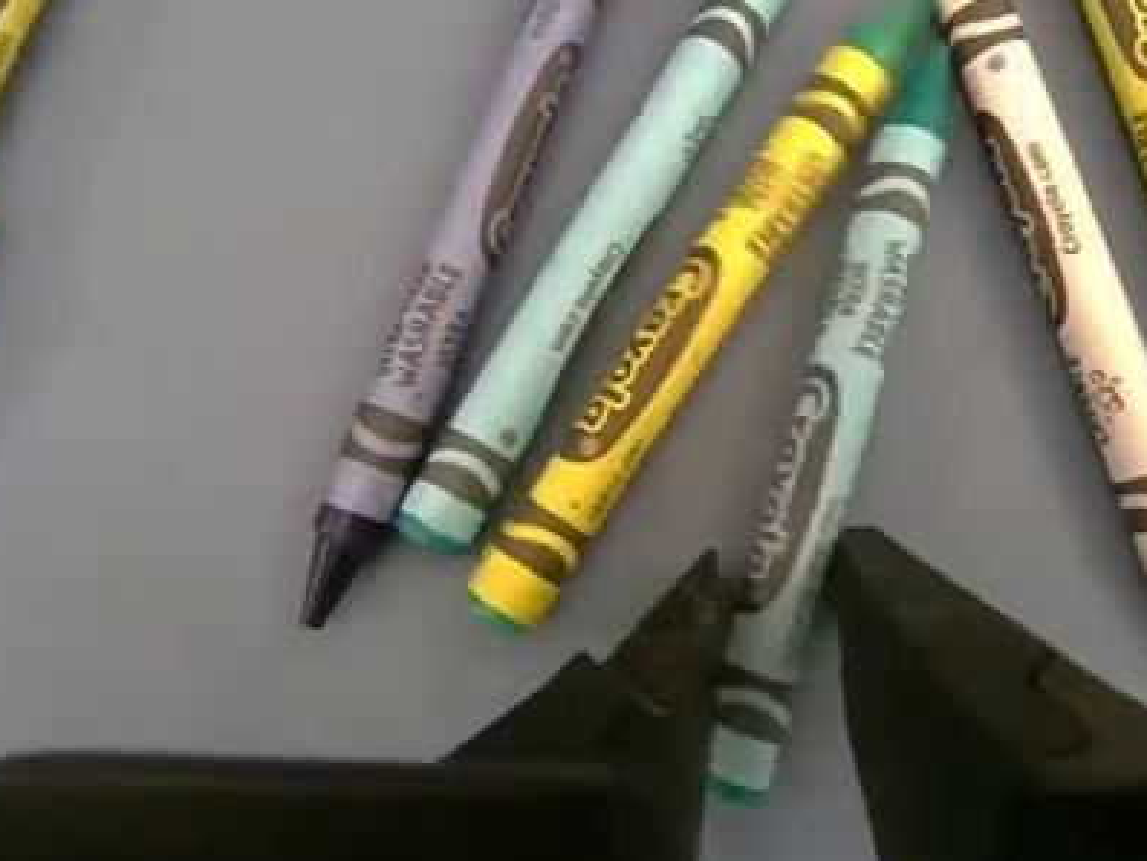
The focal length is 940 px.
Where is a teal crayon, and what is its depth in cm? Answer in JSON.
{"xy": [830, 423], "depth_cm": 10.4}
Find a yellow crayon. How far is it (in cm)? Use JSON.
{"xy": [527, 564], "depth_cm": 10.1}
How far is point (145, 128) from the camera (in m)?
0.111
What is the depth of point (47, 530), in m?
0.105
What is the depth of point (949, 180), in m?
0.117
